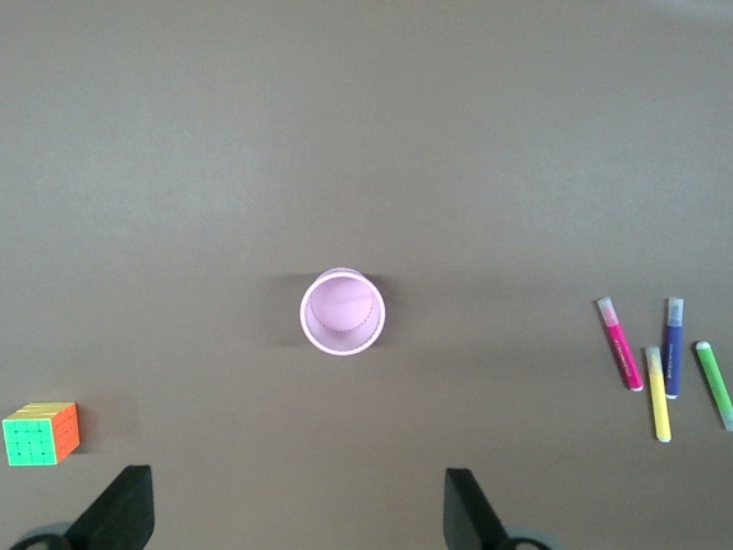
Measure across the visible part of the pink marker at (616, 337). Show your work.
Physical size ≈ 13.0 cm
Opposite edges: (602, 298), (636, 390)
Apparent size = √((636 - 602)² + (390 - 298)²) = 98 px
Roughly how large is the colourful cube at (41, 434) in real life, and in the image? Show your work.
Physical size ≈ 7.8 cm
Opposite edges: (41, 403), (41, 466)
Apparent size = 466 - 403 = 63 px
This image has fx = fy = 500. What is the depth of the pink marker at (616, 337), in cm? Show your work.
Distance = focal length × physical size / apparent size = 500 × 13.0 / 98 = 66.3 cm
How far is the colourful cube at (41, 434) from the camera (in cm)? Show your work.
Distance = focal length × physical size / apparent size = 500 × 7.8 / 63 = 61.9 cm
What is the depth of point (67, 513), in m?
0.677
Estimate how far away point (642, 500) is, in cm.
67.0
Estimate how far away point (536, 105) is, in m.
0.585
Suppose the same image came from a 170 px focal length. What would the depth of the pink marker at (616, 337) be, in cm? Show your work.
Distance = focal length × physical size / apparent size = 170 × 13.0 / 98 = 22.6 cm
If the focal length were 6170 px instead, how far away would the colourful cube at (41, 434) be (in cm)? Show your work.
Distance = focal length × physical size / apparent size = 6170 × 7.8 / 63 = 763.9 cm
